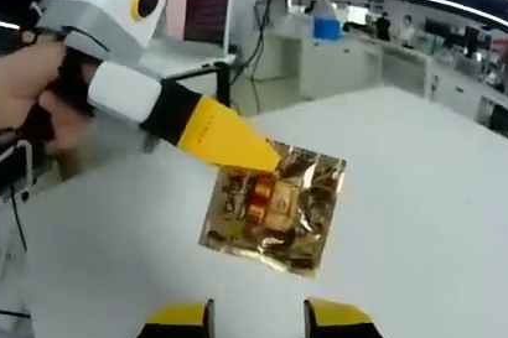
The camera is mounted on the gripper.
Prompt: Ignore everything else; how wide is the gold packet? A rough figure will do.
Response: Roughly 6 cm

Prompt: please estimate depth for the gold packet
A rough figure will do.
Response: Roughly 13 cm

